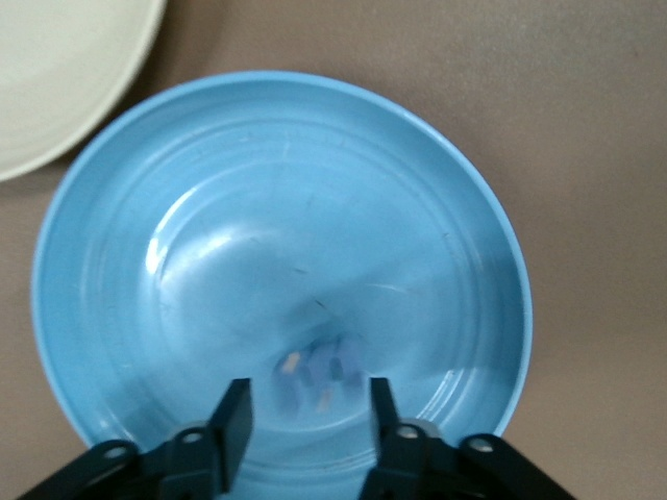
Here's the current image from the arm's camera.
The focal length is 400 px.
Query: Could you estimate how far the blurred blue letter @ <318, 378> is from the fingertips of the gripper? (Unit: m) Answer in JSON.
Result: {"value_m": 0.023}
